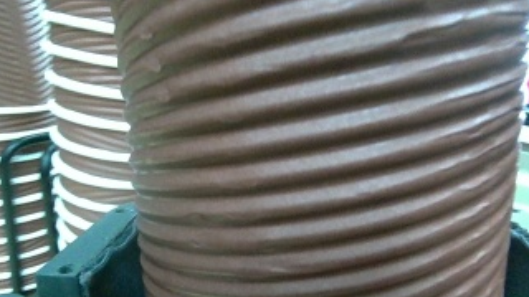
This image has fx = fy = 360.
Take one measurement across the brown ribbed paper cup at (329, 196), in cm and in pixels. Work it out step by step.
Physical span ≈ 6.5 cm
Opposite edges: (138, 196), (511, 196)
Span in the image = 511 - 138 = 373 px
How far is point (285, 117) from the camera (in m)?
0.05
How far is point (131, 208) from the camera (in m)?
0.09
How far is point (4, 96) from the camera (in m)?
0.21
